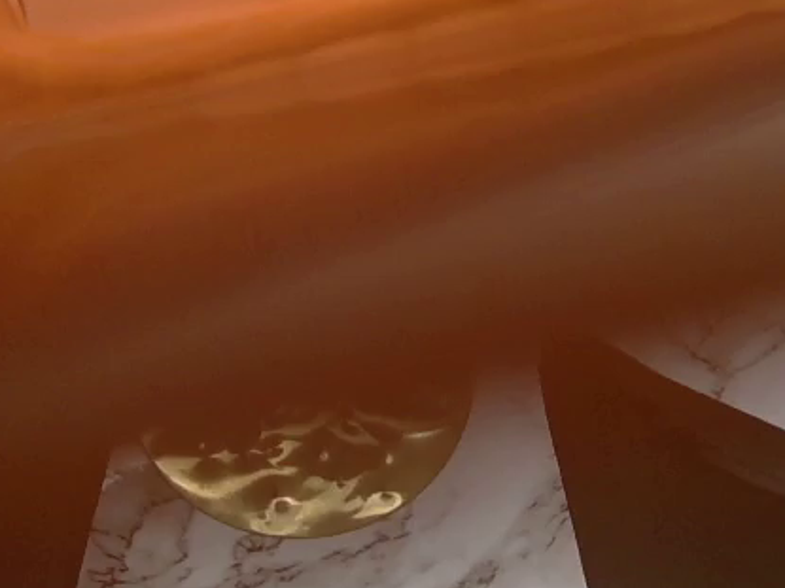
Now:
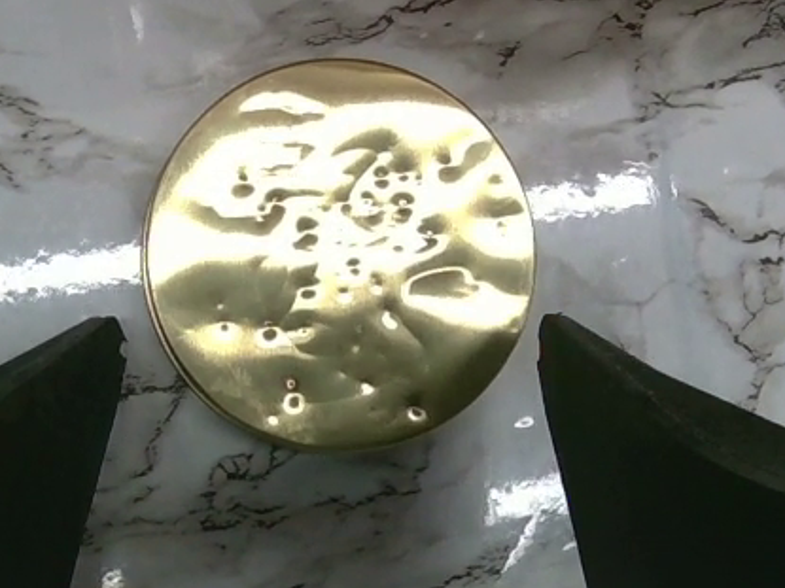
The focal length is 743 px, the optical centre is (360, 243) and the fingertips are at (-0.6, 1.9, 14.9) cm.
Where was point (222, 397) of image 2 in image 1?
[219, 514]
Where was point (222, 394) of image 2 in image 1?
[219, 512]
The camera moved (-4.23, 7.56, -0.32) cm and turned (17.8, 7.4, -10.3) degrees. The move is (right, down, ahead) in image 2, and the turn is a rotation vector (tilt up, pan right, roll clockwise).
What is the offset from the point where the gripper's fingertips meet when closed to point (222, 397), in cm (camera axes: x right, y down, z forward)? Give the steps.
Same point in image 1: (219, 514)
Lens distortion: small
With the camera's turn undone = (219, 514) rotated by (-17.8, -7.4, 10.3) degrees = (-3, 789)
Shift in y = 789 - 397 = 392 px
Pixels from centre = 789 - 243 = 546 px
Depth = (focal length * move down - pixels from centre * move ahead) / shift = (743 * 7.56 - 546 * (-0.32)) / 392 = (5617.08 - (-174.72)) / 392 = 5791.8 / 392 = 14.8 cm
Right of the camera = (x - centre x) * depth / focal length = (222 - 360) * 14.8 / 743 = -2.7 cm
Down from the camera = (y - centre y) * depth / focal length = (397 - 243) * 14.8 / 743 = 3.1 cm
From the fingertips = (right, down, depth) - fingertips = (-2.7, 3.1, 14.8) - (-0.6, 1.9, 14.9) = (-2.1, 1.2, -0.1) cm
Between the fingers? maybe
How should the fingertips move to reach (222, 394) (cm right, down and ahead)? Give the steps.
Same point in image 1: (219, 512)
Lens distortion: small
With the camera's turn undone = (219, 512) rotated by (-17.8, -7.4, 10.3) degrees = (-2, 787)
Shift in y = 787 - 394 = 393 px
Pixels from centre = 787 - 243 = 544 px
Depth = (focal length * move down - pixels from centre * move ahead) / shift = (743 * 7.56 - 544 * (-0.32)) / 393 = (5617.08 - (-174.08)) / 393 = 5791.16 / 393 = 14.7 cm
Right of the camera = (x - centre x) * depth / focal length = (222 - 360) * 14.7 / 743 = -2.7 cm
Down from the camera = (y - centre y) * depth / focal length = (394 - 243) * 14.7 / 743 = 3.0 cm
From the fingertips = (right, down, depth) - fingertips = (-2.7, 3.0, 14.7) - (-0.6, 1.9, 14.9) = (-2.1, 1.1, -0.2) cm
Between the fingers? maybe
